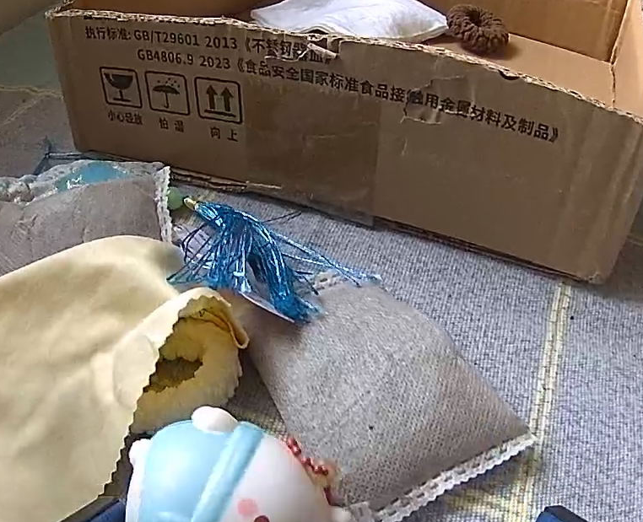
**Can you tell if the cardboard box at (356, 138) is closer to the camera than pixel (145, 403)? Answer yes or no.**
No.

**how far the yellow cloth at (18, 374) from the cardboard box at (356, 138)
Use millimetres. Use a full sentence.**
The estimated distance from the cardboard box at (356, 138) to the yellow cloth at (18, 374) is 144 millimetres.

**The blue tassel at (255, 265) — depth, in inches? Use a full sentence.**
Looking through the camera, the blue tassel at (255, 265) is about 8.0 inches away.

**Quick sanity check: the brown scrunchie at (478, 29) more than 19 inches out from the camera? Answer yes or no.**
No.

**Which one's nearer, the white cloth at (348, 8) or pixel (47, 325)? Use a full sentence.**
Of the two, the white cloth at (348, 8) and pixel (47, 325), the one nearest the camera is pixel (47, 325).

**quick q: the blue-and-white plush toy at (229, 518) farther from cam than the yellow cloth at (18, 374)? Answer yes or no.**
No.

